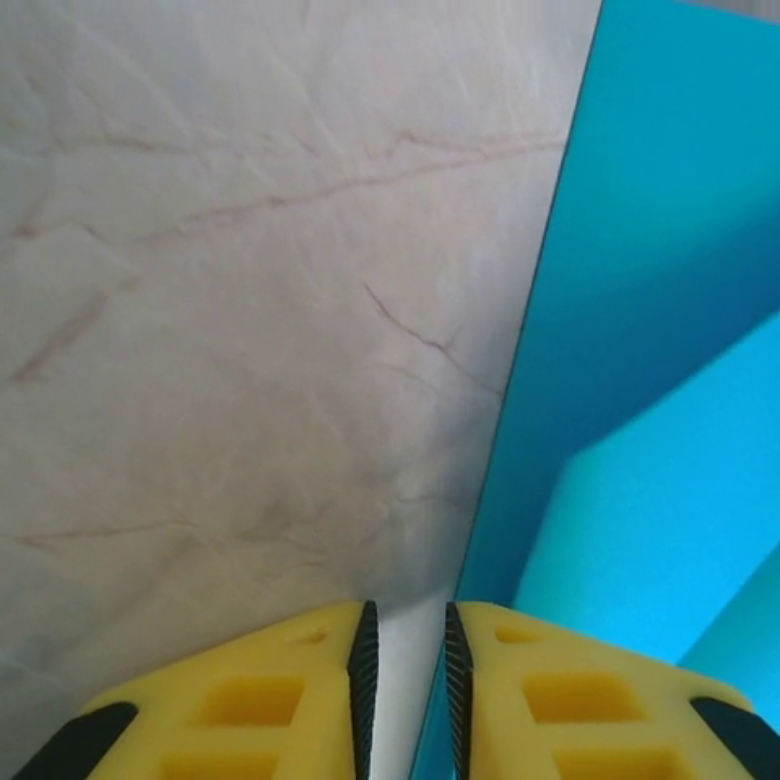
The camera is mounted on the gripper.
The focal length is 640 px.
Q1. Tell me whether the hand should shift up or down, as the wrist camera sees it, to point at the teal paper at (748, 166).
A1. up

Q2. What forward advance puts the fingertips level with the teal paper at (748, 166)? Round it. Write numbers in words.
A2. three centimetres

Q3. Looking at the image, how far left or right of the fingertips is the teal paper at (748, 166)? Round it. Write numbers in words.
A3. right by five centimetres

